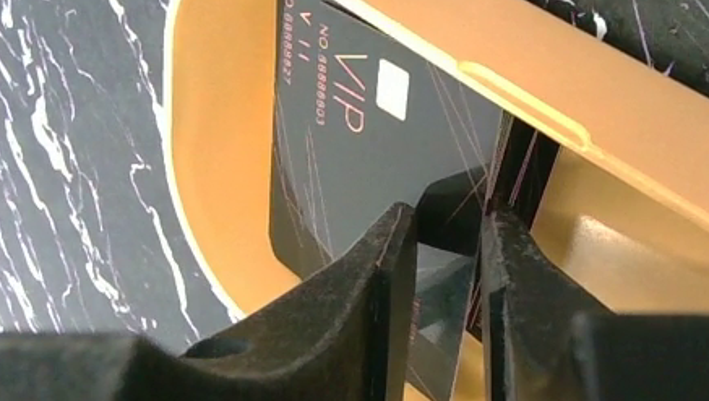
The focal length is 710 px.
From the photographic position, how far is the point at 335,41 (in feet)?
0.501

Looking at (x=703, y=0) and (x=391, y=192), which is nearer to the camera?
(x=703, y=0)

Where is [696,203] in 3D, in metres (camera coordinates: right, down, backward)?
(0.045, 0.001, -0.088)

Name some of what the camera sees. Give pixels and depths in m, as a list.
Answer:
- black credit card [343,137]: 0.164 m
- tray wall [670,132]: 0.101 m
- tan oval tray [703,164]: 0.096 m

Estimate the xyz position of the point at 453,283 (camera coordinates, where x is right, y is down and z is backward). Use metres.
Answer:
(0.022, 0.018, -0.157)

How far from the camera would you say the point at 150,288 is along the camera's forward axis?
358mm

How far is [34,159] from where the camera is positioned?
411 mm

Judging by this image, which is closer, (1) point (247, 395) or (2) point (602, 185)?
(1) point (247, 395)

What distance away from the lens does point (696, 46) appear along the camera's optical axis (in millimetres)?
120

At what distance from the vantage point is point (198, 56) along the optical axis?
0.175 meters

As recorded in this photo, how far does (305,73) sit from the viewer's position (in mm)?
164

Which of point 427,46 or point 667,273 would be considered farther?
point 667,273

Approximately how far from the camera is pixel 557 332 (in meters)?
0.077

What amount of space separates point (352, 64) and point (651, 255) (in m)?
0.075

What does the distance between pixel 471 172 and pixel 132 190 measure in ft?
0.738

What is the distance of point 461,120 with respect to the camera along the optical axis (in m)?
0.138

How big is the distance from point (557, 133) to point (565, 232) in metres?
0.061

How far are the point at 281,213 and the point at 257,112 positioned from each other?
0.091 feet
